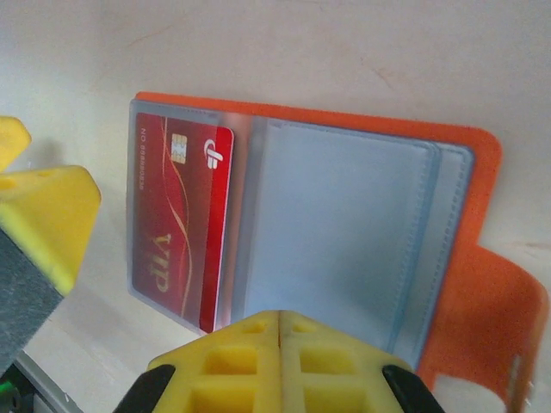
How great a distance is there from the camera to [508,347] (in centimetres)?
9.6

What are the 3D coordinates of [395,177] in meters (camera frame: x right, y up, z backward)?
(0.037, 0.009, -0.103)

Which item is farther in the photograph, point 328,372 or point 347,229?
point 347,229

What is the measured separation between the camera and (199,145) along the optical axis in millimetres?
130

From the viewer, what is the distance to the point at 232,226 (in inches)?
5.10

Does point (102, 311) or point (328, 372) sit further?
point (102, 311)

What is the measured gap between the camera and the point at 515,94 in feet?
0.28

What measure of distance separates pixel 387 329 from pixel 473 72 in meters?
0.08

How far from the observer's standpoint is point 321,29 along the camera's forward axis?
10.9 cm

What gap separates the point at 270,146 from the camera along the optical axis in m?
0.12

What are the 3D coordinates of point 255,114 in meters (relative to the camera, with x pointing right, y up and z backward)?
(-0.007, 0.034, -0.126)

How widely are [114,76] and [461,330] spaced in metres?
0.18

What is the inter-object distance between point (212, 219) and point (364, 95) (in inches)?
2.79

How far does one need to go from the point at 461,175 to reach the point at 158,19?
0.440ft

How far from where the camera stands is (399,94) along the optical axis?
0.330ft

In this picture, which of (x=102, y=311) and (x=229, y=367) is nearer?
(x=229, y=367)

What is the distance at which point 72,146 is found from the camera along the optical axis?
0.19 meters
